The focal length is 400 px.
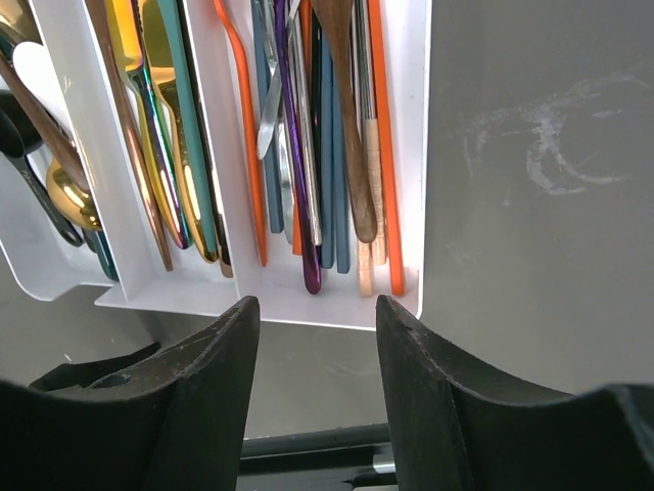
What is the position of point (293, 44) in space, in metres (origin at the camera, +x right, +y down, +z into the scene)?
(-0.016, -0.096, 0.187)

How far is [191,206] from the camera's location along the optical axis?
238mm

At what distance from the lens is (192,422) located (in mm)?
72

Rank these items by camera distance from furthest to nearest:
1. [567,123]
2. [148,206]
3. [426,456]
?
[148,206] > [567,123] > [426,456]

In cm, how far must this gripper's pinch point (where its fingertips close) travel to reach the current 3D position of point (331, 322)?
7.5

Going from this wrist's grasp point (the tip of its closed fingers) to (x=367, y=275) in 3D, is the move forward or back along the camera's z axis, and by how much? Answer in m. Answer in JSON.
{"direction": "forward", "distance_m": 0.084}

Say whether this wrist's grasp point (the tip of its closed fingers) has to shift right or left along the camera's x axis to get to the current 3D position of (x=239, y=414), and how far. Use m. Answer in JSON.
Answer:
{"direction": "left", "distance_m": 0.021}

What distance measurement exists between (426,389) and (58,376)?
7.78 inches

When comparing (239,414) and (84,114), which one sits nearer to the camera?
(239,414)

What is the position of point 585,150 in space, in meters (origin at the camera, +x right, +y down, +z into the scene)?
(0.122, -0.046, 0.188)

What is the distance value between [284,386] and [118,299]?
13.3 centimetres

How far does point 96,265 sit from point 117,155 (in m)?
0.093

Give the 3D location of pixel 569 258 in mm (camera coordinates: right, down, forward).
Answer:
(129, 5, 211)

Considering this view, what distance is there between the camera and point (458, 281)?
23.1 centimetres

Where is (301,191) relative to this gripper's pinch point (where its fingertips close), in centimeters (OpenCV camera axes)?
(-1.0, -5.1, 6.7)

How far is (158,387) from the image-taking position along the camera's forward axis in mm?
67

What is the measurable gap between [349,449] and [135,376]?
0.967 feet

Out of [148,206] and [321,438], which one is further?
[321,438]

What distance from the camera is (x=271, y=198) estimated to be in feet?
0.747

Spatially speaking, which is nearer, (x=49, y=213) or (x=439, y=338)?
(x=439, y=338)

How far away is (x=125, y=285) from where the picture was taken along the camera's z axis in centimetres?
25.1

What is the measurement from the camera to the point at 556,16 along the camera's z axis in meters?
0.169

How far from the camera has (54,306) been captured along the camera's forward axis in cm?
32.5

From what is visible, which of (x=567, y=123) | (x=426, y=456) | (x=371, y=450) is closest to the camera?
(x=426, y=456)

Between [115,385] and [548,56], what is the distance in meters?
0.204

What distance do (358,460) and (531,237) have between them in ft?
0.739

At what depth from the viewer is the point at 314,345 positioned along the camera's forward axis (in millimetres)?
277
